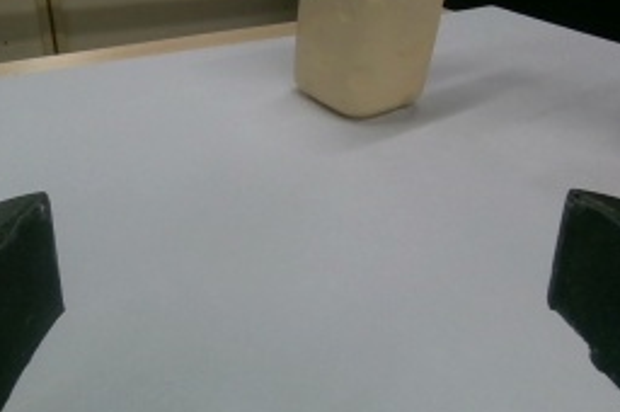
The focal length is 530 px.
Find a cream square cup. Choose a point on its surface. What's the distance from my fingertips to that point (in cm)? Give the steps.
Where the fingertips would meet: at (297, 212), depth ~ 11.4 cm
Cream square cup: at (369, 27), depth ~ 34.1 cm
Ahead = object depth - fingertip depth = 34.1 - 11.4 = 22.7 cm
Right of the fingertips ~ 6.6 cm
Down from the fingertips ~ -10.5 cm
Distance = sqrt(ahead**2 + right**2 + down**2) = sqrt(22.7**2 + 6.6**2 + (-10.5)**2) = 25.9 cm
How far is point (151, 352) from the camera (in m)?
0.20
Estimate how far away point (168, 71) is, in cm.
44.2
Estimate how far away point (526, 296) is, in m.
0.24
